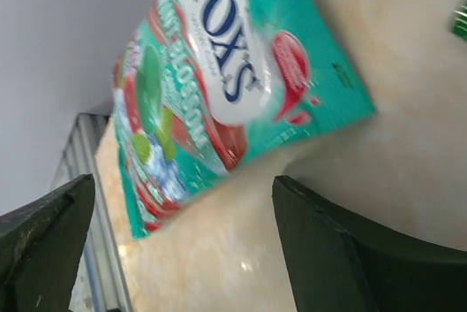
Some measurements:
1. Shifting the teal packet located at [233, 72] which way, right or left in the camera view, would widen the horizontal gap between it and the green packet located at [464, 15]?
left
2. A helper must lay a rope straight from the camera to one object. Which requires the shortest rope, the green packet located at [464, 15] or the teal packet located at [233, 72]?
the green packet
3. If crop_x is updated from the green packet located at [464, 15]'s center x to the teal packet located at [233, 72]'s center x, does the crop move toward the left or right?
left
